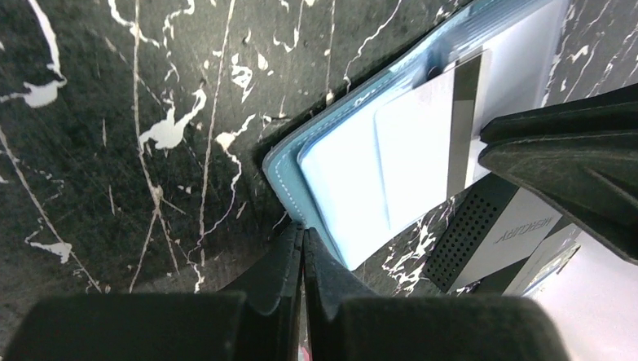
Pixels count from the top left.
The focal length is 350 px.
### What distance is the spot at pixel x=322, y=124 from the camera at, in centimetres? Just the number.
12

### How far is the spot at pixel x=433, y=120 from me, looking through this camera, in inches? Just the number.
6

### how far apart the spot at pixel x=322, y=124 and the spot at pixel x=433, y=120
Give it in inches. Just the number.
2

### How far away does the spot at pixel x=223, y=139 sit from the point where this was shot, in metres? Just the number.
0.11

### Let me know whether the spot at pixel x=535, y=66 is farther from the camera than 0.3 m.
No

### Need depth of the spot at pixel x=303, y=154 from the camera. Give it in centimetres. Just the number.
12

